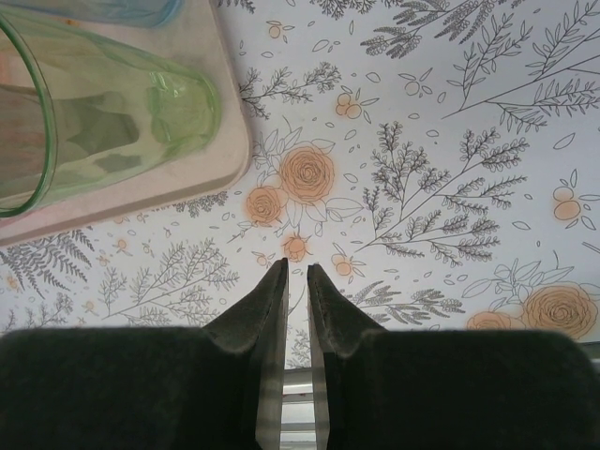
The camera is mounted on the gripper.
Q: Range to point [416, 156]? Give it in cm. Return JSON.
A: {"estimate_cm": 22.7}
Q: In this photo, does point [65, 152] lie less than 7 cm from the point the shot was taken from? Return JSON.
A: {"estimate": false}
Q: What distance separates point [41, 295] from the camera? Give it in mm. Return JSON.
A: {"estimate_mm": 385}
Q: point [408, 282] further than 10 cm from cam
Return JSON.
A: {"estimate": true}
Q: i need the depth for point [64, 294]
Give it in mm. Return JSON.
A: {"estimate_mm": 372}
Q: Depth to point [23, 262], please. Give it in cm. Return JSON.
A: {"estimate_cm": 37.9}
